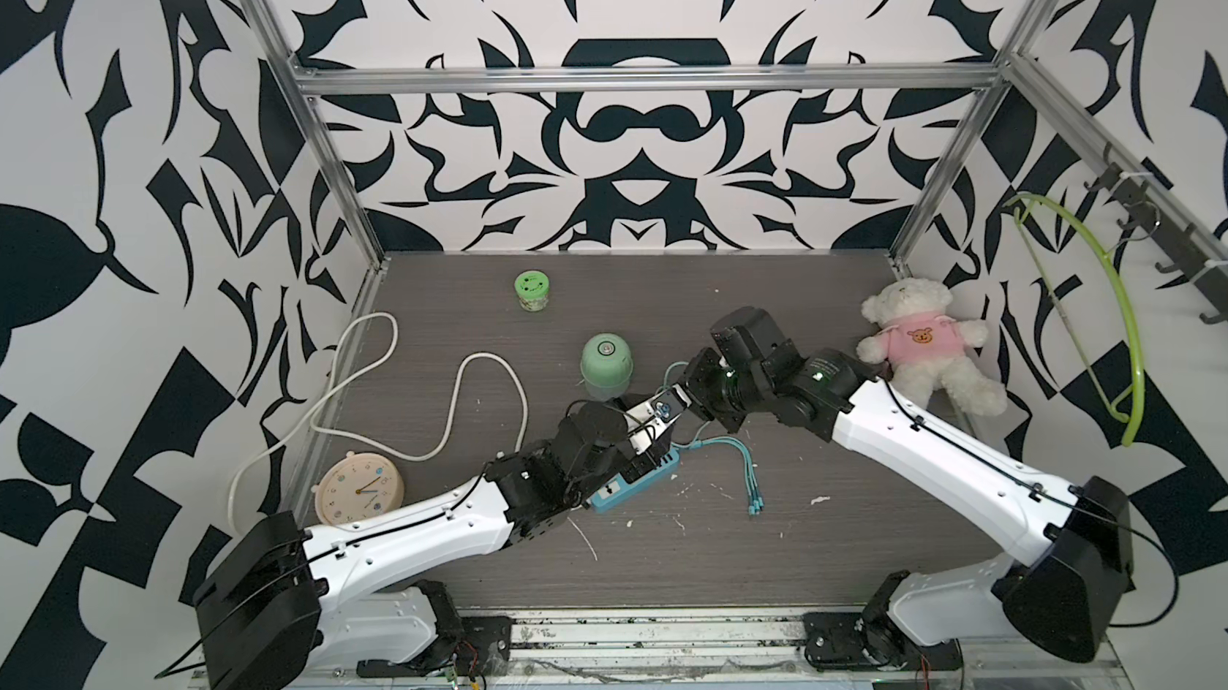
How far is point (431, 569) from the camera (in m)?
0.513
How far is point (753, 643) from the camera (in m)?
0.768
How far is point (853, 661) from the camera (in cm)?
73.8
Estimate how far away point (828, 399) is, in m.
0.525
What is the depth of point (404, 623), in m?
0.591
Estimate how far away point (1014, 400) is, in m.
0.931
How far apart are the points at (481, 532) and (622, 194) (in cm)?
79.0
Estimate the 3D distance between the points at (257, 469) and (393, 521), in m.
0.529
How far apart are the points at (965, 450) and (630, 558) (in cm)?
52.1
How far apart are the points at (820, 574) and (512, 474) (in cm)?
52.9
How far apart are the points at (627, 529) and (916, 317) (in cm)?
64.5
